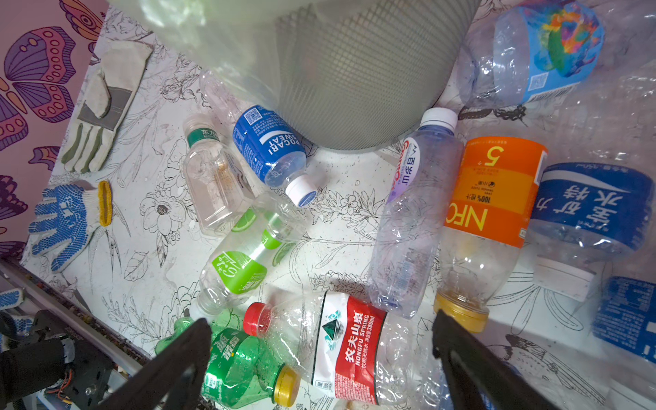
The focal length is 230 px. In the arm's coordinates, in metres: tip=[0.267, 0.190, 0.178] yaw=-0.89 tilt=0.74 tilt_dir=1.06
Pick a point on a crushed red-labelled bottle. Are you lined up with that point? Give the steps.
Crushed red-labelled bottle: at (338, 339)
Where the gripper would land if lowered straight down: (367, 289)
Error right in the picture ≈ -0.032 m
Error up in the picture ≈ -0.045 m
Picture right, in the arm's axes = (cos(yaw), sin(yaw)) = (cos(-0.89), sin(-0.89)) = (0.629, -0.777)
Picture up, in the arm's axes = (-sin(yaw), cos(yaw)) = (0.777, 0.629)
Move = error right · picture right + error up · picture up = -0.032 · (0.629, -0.777) + (-0.045) · (0.777, 0.629) = (-0.055, -0.003) m
Target = tip + move = (0.267, 0.190) + (-0.055, -0.003) = (0.212, 0.187) m
Distance to move = √((-0.055)² + (-0.003)²) = 0.055 m
Lined up (within 0.02 m)? 0.055 ≥ 0.02, so no
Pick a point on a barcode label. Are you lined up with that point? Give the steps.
Barcode label: at (559, 91)
Where the gripper would land if lowered straight down: (367, 289)
Error right in the picture ≈ 0.173 m
Error up in the picture ≈ 0.164 m
Picture right, in the arm's axes = (cos(yaw), sin(yaw)) = (cos(-0.89), sin(-0.89)) = (0.629, -0.777)
Picture up, in the arm's axes = (-sin(yaw), cos(yaw)) = (0.777, 0.629)
Move = error right · picture right + error up · picture up = 0.173 · (0.629, -0.777) + 0.164 · (0.777, 0.629) = (0.236, -0.031) m
Target = tip + move = (0.267, 0.190) + (0.236, -0.031) = (0.503, 0.159) m
Distance to move = √(0.236² + (-0.031)²) = 0.238 m
Lined up (within 0.02 m)? 0.238 ≥ 0.02, so no
